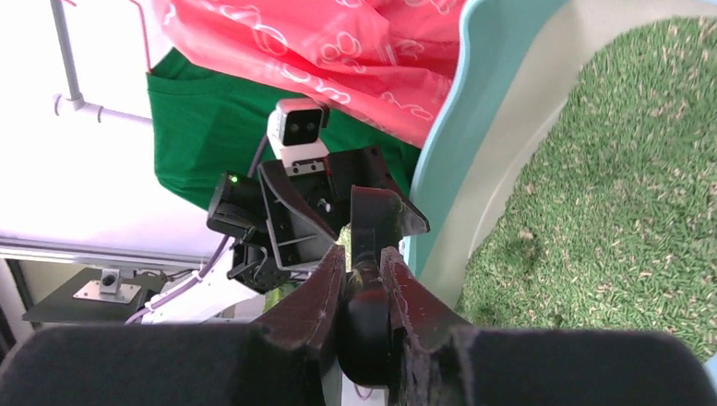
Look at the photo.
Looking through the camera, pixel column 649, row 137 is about 30 centimetres away.
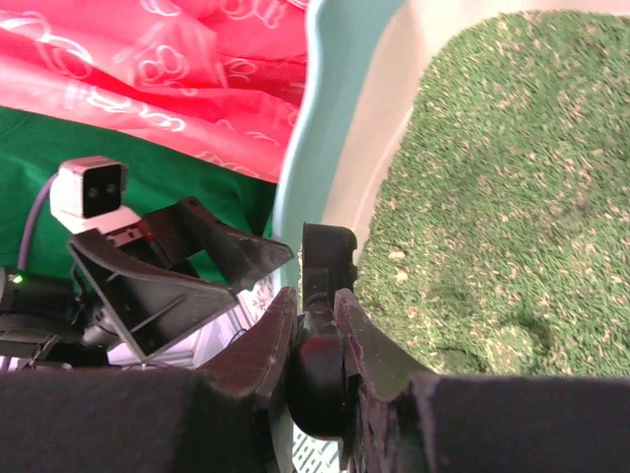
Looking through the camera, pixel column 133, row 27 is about 32 centimetres away.
